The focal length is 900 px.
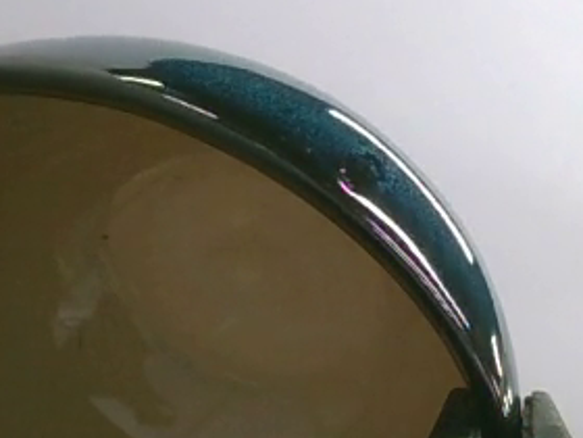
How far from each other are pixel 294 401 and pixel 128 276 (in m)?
0.04

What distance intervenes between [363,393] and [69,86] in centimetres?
7.9

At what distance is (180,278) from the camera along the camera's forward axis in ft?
0.61

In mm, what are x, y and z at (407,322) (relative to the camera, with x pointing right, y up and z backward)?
(21, -19, -161)

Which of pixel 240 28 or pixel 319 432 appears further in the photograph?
pixel 240 28

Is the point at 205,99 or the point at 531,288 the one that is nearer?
the point at 205,99

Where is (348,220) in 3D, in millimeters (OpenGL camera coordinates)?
(8, 0, -127)

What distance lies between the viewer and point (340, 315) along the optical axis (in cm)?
17.3

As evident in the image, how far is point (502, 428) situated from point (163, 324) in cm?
9.1

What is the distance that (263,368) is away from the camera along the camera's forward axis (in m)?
0.19

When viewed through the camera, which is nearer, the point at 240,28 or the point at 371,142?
the point at 371,142

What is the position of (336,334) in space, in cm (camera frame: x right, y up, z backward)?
(0.9, -2.2, -17.6)

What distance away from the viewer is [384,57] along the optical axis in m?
0.76

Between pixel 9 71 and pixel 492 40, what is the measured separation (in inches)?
27.50

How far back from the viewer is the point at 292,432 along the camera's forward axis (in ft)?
0.61

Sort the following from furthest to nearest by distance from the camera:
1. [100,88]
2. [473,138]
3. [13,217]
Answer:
[473,138], [13,217], [100,88]

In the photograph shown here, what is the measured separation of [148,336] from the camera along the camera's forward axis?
0.19m

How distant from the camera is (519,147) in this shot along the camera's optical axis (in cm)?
79.7

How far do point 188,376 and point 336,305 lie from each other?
39 mm

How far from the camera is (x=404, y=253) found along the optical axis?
12.7 cm

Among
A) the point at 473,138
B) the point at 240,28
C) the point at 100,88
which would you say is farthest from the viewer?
the point at 473,138

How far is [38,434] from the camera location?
0.19 metres

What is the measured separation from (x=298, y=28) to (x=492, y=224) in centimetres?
23.4
